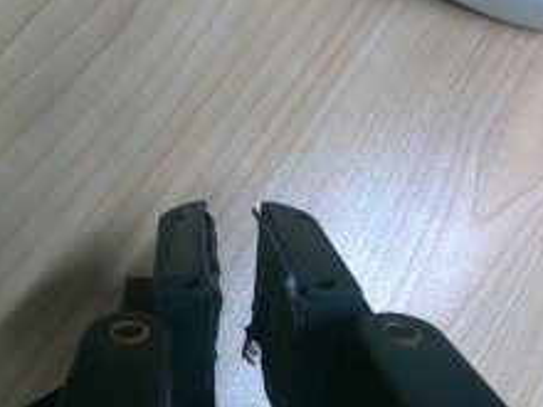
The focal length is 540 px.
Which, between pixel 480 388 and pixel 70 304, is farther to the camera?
pixel 70 304

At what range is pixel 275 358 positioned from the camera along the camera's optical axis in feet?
0.29

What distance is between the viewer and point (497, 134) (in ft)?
0.55

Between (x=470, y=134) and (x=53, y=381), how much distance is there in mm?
131

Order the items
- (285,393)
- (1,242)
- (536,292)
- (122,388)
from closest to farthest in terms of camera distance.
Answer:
(122,388), (285,393), (1,242), (536,292)

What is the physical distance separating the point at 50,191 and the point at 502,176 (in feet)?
0.41

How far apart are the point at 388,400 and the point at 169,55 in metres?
0.11

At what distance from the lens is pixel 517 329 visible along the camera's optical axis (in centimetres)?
15.3

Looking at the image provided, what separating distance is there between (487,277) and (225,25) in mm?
98

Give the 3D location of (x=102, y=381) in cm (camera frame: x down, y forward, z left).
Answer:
(2.1, 6.0, 2.0)

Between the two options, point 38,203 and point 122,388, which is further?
point 38,203

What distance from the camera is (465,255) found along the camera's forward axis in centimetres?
15.4

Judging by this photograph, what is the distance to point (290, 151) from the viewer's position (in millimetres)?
145

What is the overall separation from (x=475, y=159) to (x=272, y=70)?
0.06m

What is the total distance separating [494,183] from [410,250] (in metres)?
0.03

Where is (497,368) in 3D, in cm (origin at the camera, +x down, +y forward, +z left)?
(4.3, 14.8, -5.8)

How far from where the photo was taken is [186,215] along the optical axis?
97 millimetres

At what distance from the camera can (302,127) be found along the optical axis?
0.15 meters

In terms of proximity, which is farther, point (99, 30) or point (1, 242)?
point (99, 30)

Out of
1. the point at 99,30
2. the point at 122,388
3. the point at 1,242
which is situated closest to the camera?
the point at 122,388

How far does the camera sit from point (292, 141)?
0.479 feet

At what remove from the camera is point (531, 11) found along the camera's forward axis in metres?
0.17

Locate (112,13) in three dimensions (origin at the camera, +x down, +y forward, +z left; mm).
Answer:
(-50, 139, 42)
